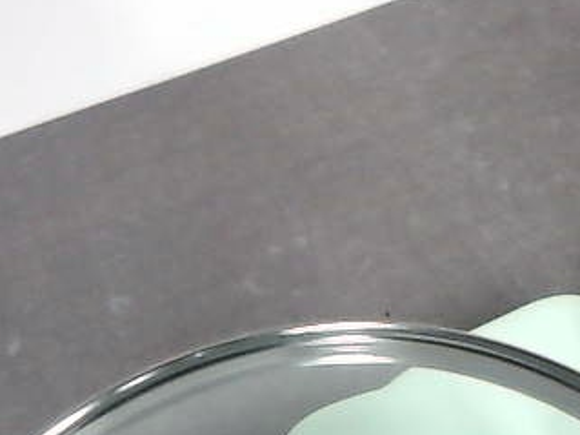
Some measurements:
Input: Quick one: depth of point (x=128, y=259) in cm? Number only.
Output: 53.8
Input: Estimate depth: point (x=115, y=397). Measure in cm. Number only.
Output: 17.5
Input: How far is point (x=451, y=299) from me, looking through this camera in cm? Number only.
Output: 48.0
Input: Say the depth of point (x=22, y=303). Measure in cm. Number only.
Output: 52.5
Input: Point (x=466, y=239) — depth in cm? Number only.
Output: 51.1
